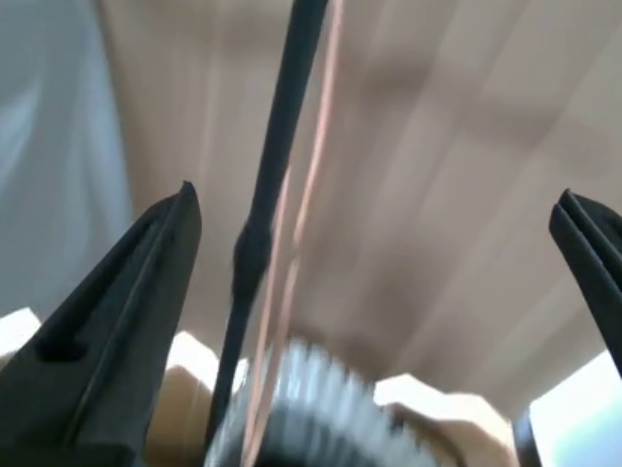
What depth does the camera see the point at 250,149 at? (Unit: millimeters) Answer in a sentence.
The distance from the camera to the point at 250,149 comes out to 718 millimeters.
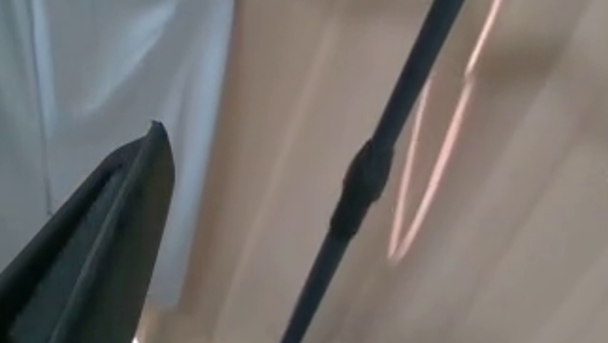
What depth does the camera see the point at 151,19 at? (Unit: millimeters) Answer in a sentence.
The distance from the camera to the point at 151,19 comes out to 569 millimeters.
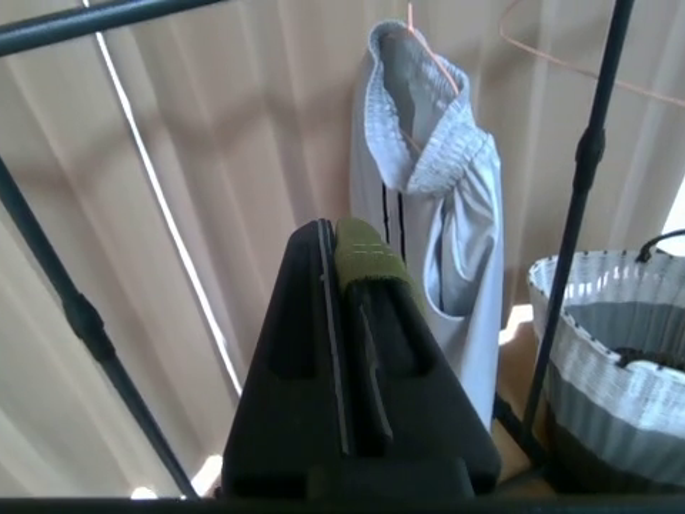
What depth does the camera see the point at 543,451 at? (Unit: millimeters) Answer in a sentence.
The distance from the camera to the point at 543,451 comes out to 1123 millimeters.
